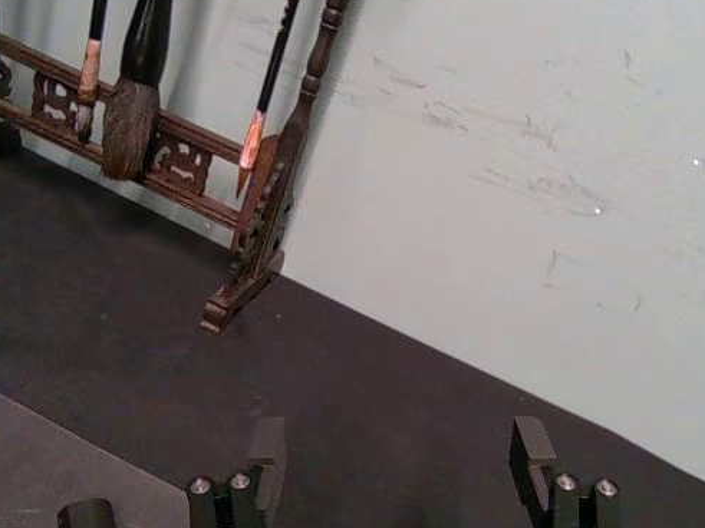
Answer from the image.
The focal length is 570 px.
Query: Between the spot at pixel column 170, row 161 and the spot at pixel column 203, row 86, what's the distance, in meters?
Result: That's roughly 0.071 meters.
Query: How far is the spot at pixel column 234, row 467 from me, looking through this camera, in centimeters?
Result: 28.9 centimeters or so.
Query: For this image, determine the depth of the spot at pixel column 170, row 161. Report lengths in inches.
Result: It's 15.4 inches away.
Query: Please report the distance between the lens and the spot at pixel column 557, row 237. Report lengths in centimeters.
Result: Roughly 37.8 centimeters from the viewpoint.
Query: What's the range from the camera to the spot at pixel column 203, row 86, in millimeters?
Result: Estimated at 422 millimeters.
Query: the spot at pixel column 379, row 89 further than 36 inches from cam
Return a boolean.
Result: false
